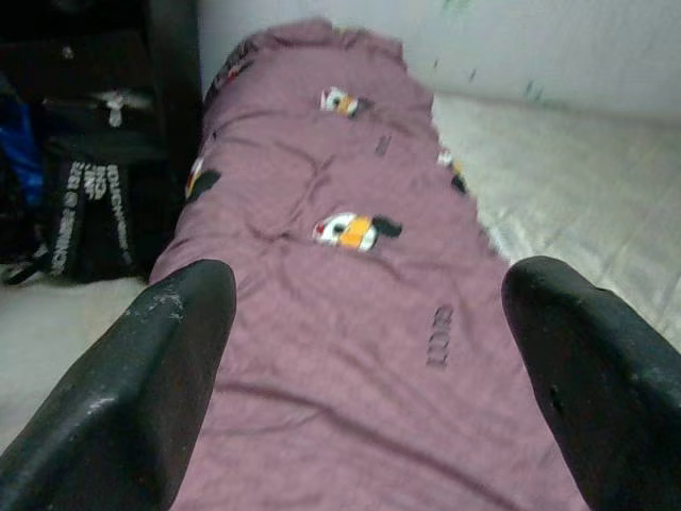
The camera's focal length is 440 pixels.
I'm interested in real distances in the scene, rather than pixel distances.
Going straight from the point at (247, 122) to the point at (69, 290) covers 60.0 centimetres.
Of the point at (247, 122) and the point at (458, 456), the more distant from the viewpoint is the point at (247, 122).
The camera sees the point at (69, 290) at a depth of 103.4 centimetres.
The point at (458, 456) and the point at (238, 383) sit about 22.3 centimetres from each other.
Taking depth into account, the point at (179, 261) and the point at (288, 39) are 77.6 centimetres apart.
